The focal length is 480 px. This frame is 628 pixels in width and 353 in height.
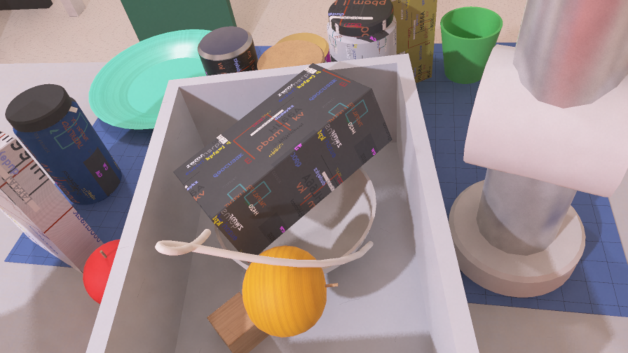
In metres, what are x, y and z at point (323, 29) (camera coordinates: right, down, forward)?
(0.043, -0.672, 2.190)

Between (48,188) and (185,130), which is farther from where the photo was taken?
(185,130)

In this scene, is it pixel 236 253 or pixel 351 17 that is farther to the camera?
pixel 351 17

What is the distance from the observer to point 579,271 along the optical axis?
0.448 m

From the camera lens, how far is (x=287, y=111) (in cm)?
43.0

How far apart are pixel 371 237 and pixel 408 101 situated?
0.145 m

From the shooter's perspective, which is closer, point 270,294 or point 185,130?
point 270,294

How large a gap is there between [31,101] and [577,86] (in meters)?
0.502

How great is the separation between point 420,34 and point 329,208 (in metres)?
0.253

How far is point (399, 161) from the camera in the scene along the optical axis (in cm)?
56.1

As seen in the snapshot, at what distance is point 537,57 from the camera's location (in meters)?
0.301

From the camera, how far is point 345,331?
435 mm

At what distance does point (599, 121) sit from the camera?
29.9 centimetres

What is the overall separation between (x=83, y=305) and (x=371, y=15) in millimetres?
431

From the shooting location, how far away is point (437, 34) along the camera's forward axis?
2053 mm

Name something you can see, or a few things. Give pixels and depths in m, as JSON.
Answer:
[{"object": "jar", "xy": [64, 143], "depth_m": 0.506}, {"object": "cup", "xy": [468, 52], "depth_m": 0.592}, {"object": "box", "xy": [285, 156], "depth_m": 0.386}]

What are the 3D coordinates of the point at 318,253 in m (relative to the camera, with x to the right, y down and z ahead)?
(0.005, 0.078, 0.488)

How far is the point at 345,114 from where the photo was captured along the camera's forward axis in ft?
1.310
